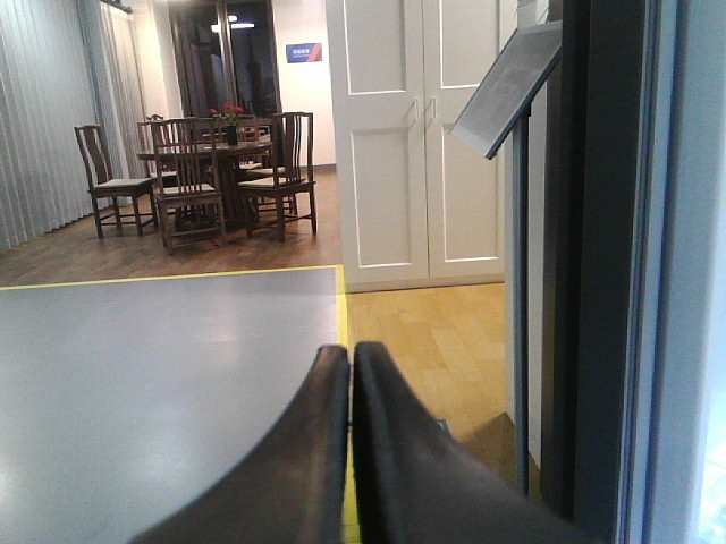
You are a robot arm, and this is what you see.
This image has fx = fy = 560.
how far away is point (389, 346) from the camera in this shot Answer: 2.29 m.
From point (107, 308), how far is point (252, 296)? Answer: 0.84 m.
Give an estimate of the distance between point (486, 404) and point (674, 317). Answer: 1.53 m.
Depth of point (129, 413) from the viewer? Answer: 2.15 m.
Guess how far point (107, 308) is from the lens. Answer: 3.25 m.
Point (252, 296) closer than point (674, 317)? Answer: No.
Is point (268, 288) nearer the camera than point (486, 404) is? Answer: No.
